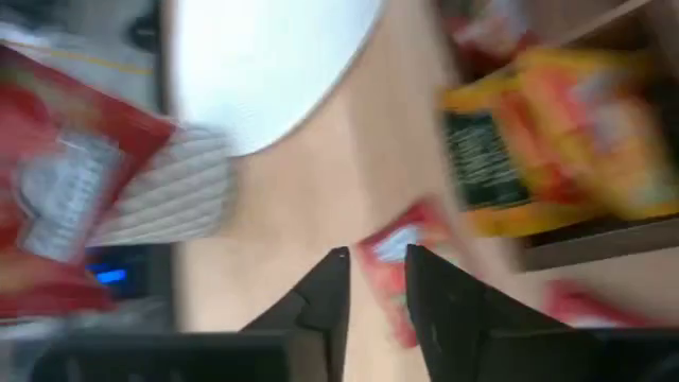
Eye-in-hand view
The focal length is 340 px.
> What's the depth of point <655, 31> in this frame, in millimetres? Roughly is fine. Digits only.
120
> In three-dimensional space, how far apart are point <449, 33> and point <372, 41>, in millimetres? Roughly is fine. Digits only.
69
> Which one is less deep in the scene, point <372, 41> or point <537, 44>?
point <537, 44>
